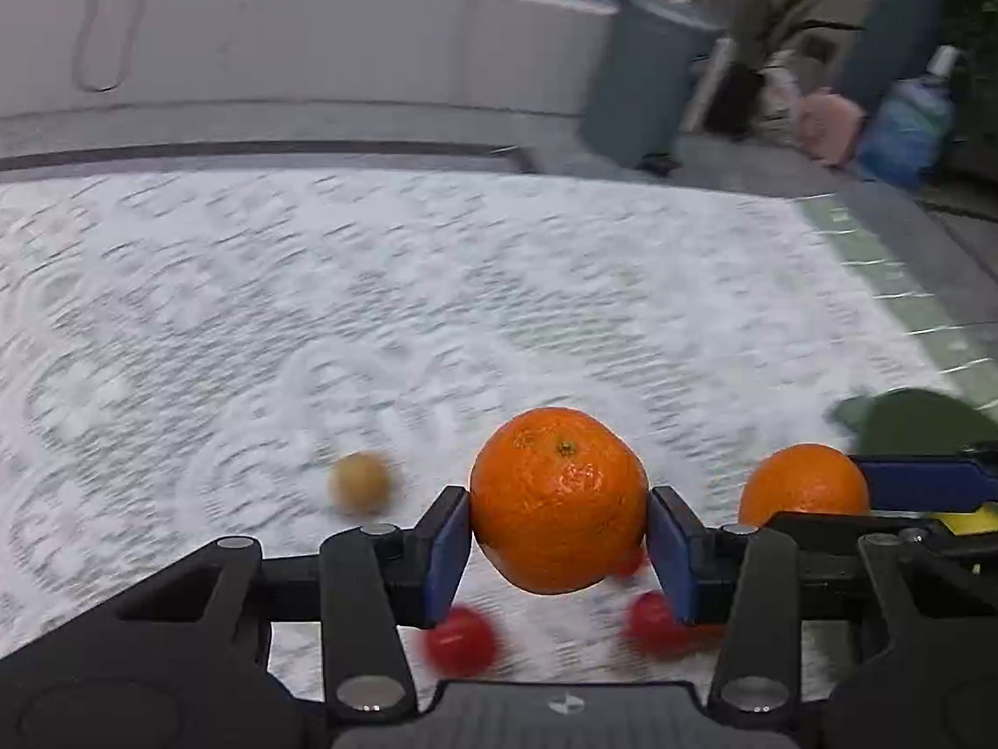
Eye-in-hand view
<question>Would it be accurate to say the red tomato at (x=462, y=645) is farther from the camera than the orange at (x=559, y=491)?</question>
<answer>yes</answer>
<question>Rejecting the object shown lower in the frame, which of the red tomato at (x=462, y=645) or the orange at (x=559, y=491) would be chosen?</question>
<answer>the orange</answer>
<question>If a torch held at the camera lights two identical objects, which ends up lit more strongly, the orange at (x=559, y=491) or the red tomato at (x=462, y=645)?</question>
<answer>the orange</answer>
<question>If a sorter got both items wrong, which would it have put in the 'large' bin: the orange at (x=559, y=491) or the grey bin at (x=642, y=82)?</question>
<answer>the orange</answer>
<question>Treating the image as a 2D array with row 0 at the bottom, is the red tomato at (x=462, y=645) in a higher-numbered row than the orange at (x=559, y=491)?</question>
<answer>no</answer>
